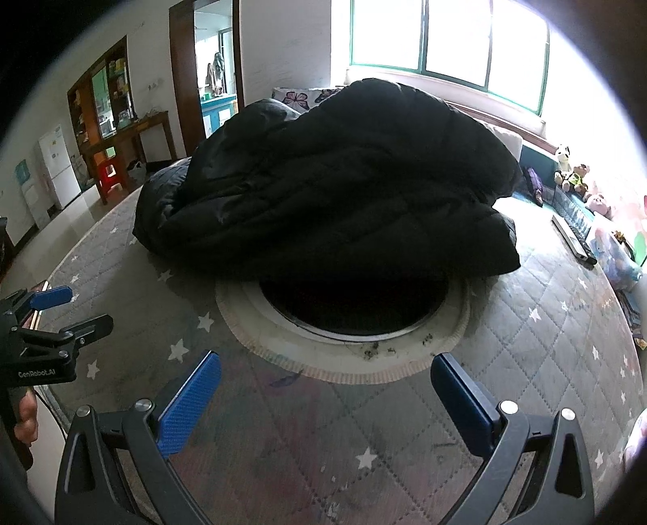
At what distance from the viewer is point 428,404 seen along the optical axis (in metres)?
0.15

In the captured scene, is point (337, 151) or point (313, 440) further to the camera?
point (337, 151)

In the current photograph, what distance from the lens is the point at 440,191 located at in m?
0.20

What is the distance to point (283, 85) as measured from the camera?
5.358 feet

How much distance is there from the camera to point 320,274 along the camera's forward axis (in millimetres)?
204

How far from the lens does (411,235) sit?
18.4 cm

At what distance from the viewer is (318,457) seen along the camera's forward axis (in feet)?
0.40

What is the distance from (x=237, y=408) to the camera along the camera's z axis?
0.474 feet

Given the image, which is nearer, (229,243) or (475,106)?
(229,243)

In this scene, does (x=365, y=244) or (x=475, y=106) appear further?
(x=475, y=106)

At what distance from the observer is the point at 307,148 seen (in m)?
0.20

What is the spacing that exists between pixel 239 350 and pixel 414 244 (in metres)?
0.16

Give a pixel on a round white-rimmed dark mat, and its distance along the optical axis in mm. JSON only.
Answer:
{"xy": [343, 339], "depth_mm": 188}

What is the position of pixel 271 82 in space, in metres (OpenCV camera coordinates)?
(-0.464, -1.688, 1.617)

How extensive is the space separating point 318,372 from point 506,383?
0.16 meters

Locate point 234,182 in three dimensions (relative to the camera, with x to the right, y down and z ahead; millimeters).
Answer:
(-81, -84, 200)

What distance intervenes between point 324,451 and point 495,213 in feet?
0.78

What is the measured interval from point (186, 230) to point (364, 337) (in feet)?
0.58
